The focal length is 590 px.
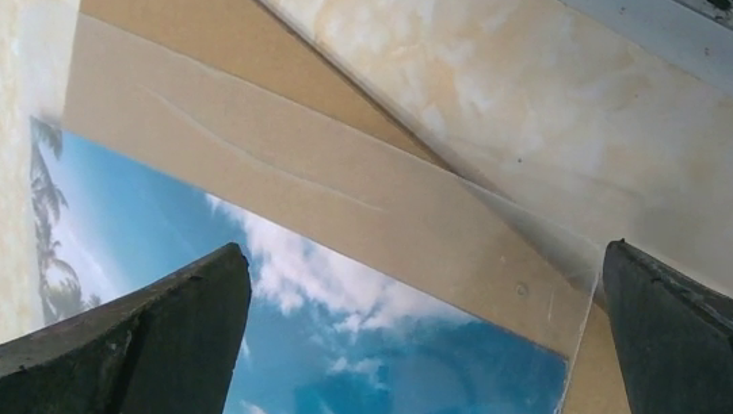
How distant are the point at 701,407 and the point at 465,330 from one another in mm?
105

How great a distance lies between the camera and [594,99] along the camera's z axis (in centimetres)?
15.0

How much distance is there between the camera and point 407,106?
0.196 meters

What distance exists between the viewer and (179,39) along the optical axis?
0.934 ft

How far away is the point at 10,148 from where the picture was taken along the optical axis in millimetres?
486

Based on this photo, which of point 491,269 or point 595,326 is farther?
point 491,269

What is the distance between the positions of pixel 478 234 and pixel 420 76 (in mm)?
55

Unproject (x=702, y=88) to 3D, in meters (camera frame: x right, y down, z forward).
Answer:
(0.081, -0.029, 0.131)

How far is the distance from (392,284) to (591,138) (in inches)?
3.65

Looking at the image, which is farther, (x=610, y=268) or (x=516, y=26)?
(x=516, y=26)

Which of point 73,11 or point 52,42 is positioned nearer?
point 73,11

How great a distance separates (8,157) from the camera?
0.493 meters

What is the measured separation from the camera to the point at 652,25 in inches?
5.45

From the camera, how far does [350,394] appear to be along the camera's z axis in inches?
9.52

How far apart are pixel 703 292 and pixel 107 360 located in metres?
0.100

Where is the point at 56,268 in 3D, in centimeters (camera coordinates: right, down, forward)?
(-21.9, 4.3, 45.0)

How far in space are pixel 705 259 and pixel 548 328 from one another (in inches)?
2.01

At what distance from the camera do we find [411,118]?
0.643 ft

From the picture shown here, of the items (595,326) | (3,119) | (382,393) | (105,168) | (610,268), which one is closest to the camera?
(610,268)

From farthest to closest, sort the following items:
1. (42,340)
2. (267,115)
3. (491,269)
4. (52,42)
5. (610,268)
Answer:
1. (52,42)
2. (267,115)
3. (491,269)
4. (610,268)
5. (42,340)

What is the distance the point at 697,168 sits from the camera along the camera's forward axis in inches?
5.29

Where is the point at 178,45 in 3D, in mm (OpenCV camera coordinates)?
(-88, -77, 285)

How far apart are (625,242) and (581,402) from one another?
5.6cm
